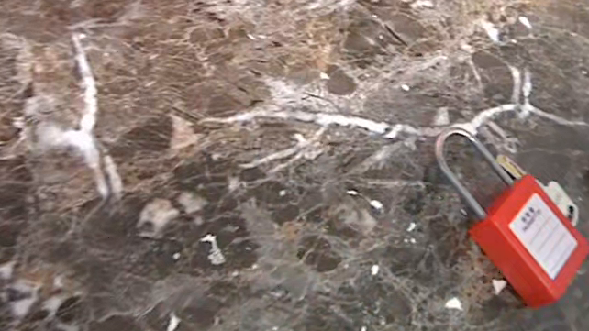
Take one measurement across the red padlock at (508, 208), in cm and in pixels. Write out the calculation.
Actual size: about 4.3 cm
Edges: (472, 237), (540, 183)
Size in the image = sqrt((540 - 472)^2 + (237 - 183)^2) = 87 px
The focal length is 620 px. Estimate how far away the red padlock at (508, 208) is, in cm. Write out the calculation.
Distance from the camera = focal length * actual size / size in the image = 620 * 4.3 / 87 = 30.6 cm
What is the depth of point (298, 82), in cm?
30.0
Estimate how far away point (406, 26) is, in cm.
34.4
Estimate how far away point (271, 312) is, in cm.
24.8
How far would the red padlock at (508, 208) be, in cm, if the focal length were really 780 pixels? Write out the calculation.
Distance from the camera = focal length * actual size / size in the image = 780 * 4.3 / 87 = 38.6 cm
